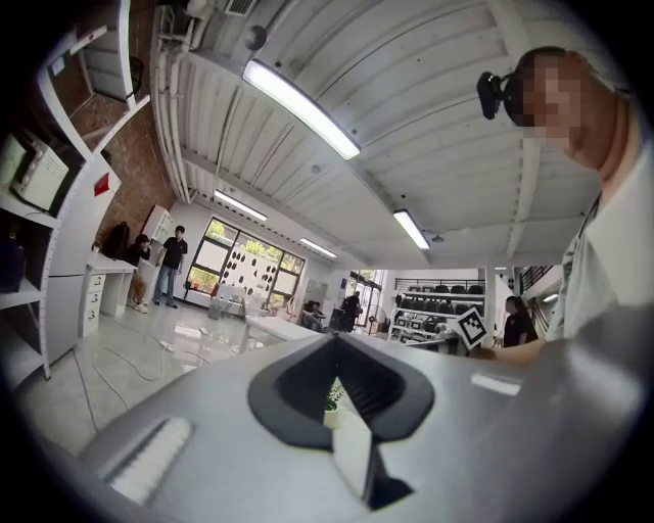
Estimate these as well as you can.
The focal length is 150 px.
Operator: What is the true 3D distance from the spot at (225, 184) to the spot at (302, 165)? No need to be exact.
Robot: 2.0 metres
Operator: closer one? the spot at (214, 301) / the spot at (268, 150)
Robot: The spot at (268, 150)
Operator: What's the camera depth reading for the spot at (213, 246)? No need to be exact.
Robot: 4.0 metres
